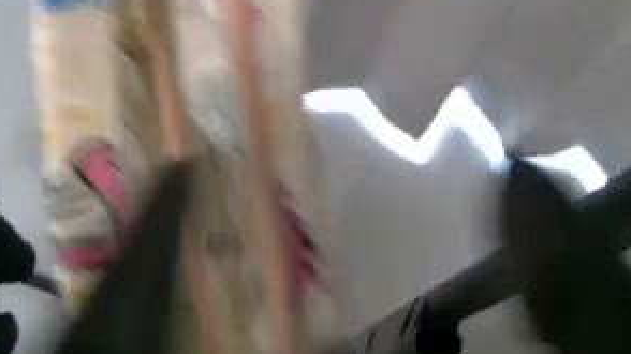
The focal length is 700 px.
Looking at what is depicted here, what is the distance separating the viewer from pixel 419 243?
46.14 inches

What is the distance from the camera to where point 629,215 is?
21.1cm

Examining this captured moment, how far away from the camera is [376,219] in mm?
1177

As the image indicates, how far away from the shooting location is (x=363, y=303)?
114.3 cm

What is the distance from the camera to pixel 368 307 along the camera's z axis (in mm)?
1143

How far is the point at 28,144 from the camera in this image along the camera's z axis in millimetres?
1121
